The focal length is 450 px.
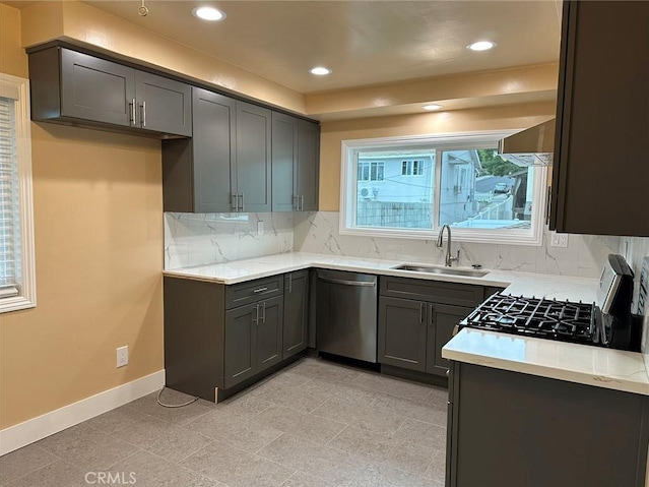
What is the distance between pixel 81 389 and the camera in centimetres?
289

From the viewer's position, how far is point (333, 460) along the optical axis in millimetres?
2508

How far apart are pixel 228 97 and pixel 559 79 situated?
2554 millimetres

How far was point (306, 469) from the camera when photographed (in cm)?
242

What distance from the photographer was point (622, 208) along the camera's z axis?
4.58 feet

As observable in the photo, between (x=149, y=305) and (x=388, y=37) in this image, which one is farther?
(x=149, y=305)

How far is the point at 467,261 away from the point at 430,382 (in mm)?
1100

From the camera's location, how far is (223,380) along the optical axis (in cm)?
315

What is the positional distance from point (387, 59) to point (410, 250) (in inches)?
69.9

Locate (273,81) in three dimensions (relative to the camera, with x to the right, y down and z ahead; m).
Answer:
(-0.43, -1.35, 3.73)

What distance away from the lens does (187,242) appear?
11.7ft

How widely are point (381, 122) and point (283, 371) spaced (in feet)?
8.10

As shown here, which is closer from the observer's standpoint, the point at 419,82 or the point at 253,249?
the point at 419,82

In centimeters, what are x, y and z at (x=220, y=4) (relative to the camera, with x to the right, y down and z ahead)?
(-54, -124, 232)

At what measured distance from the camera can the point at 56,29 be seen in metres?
2.31

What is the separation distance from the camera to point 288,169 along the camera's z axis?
418 centimetres

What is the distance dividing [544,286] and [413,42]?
6.12 ft

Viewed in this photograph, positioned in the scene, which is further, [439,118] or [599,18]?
[439,118]

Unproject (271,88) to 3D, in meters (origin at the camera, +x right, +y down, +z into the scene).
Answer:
(-0.44, -1.30, 3.74)

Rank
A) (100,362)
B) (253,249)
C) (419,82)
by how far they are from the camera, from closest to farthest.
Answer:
(100,362), (419,82), (253,249)

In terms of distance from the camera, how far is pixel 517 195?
150 inches

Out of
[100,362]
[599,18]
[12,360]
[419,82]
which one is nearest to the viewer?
[599,18]

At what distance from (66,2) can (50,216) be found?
46.2 inches
